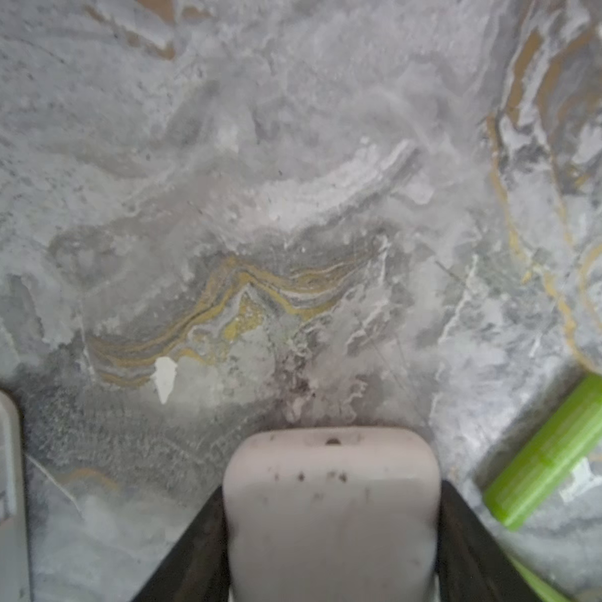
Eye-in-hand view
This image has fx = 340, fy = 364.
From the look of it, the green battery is 83 millimetres from the camera.
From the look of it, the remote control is 78 millimetres from the camera.
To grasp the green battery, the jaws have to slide right.
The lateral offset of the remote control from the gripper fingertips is 1 millimetre right.
